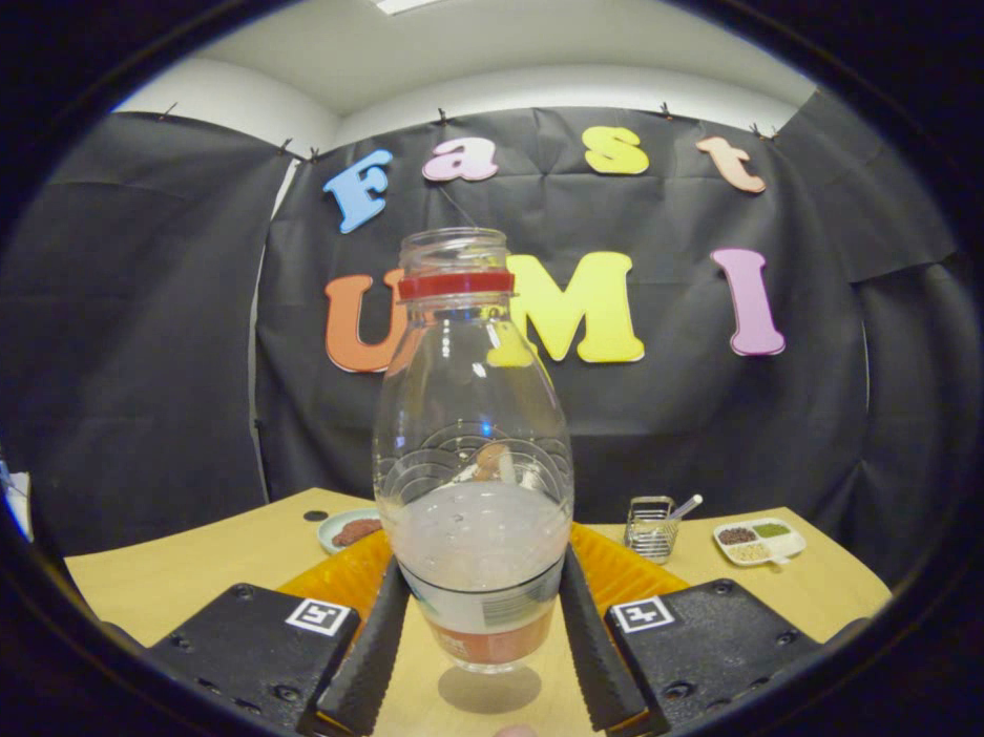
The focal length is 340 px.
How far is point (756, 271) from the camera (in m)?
0.580
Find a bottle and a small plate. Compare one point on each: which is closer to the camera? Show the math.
Bottle: at (474, 465), depth: about 8.5 cm
Small plate: at (338, 521), depth: about 56.8 cm
Compare the depths: 8.5 < 56.8
Answer: bottle
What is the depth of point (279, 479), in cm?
96.0
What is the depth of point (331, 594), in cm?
8.0
